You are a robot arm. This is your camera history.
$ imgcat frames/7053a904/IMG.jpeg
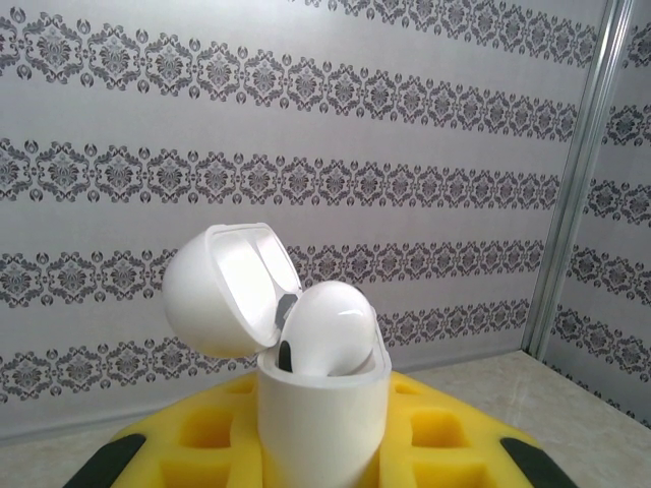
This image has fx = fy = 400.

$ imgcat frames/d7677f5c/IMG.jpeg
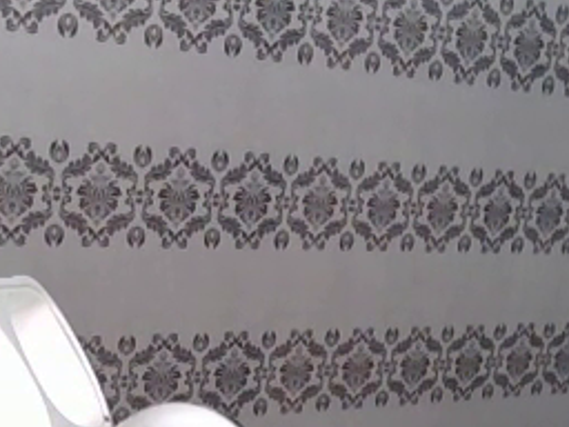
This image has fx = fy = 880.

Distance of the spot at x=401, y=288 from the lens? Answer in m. 0.741 m
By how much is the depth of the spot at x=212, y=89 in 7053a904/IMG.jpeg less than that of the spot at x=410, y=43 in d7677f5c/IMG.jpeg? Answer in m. 0.192 m
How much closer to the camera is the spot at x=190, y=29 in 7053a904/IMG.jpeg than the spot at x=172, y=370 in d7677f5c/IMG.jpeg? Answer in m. 0.156 m
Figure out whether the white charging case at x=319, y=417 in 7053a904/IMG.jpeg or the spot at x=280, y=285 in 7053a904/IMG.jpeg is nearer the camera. the white charging case at x=319, y=417 in 7053a904/IMG.jpeg
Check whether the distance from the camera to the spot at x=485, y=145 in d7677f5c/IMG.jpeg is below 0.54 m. nope
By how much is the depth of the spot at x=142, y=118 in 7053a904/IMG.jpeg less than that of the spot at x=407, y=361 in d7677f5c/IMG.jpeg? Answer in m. 0.268 m
